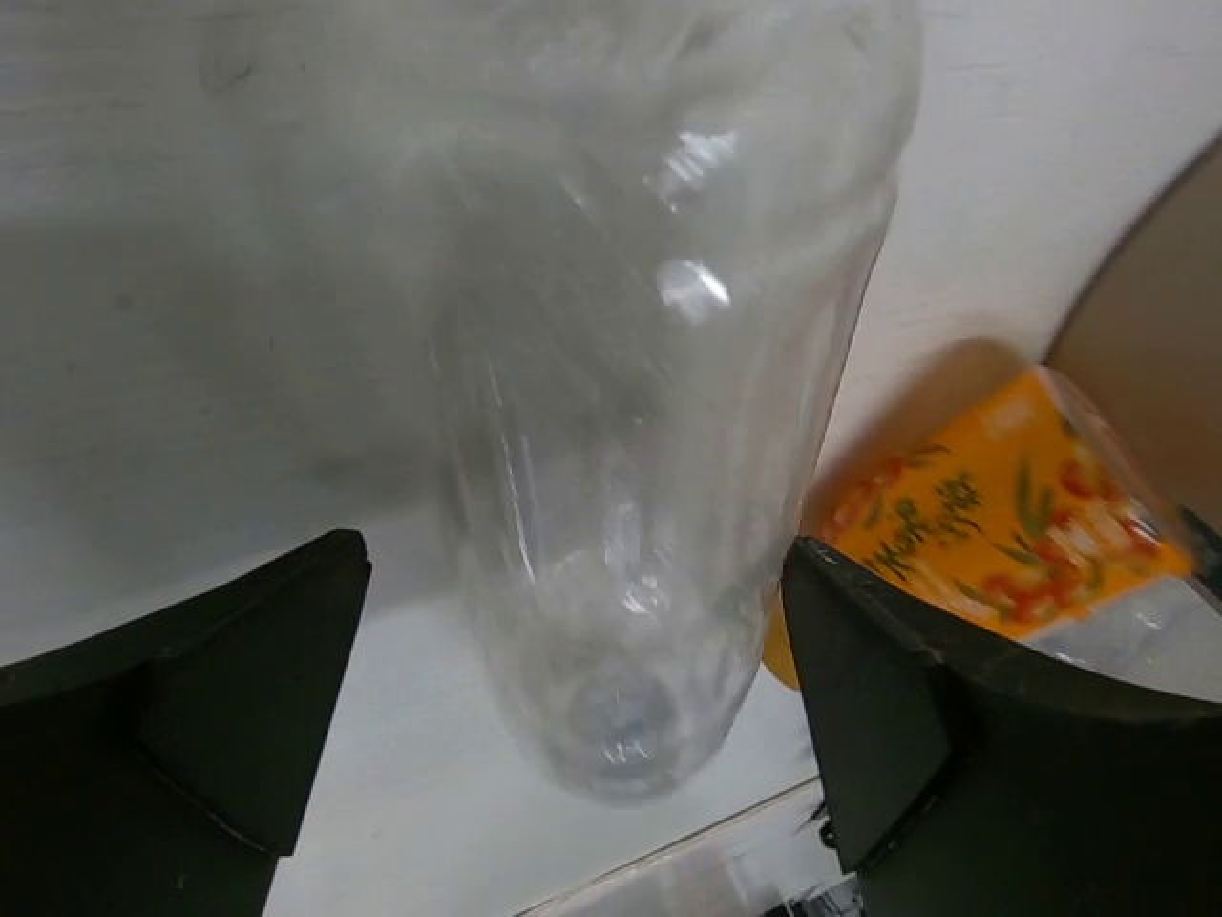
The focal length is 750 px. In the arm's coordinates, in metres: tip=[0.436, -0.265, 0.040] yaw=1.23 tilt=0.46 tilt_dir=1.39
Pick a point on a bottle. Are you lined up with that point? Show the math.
Bottle: at (663, 201)
Going straight down, the gripper lands at: (520, 464)
Error right in the image ≈ 0.032 m
Error up in the image ≈ 0.055 m
Image right, in the arm's axes = (cos(yaw), sin(yaw)) = (cos(1.23), sin(1.23)) = (0.334, 0.942)
Image up, in the arm's axes = (-sin(yaw), cos(yaw)) = (-0.942, 0.334)
Move = error right × image right + error up × image up = 0.032 × (0.334, 0.942) + 0.055 × (-0.942, 0.334) = (-0.041, 0.049) m
Goal = tip + move = (0.436, -0.265) + (-0.041, 0.049) = (0.395, -0.216) m
Length of the move = √((-0.041)² + 0.049²) = 0.064 m
Lined up (within 0.02 m)? 0.064 ≥ 0.02, so no
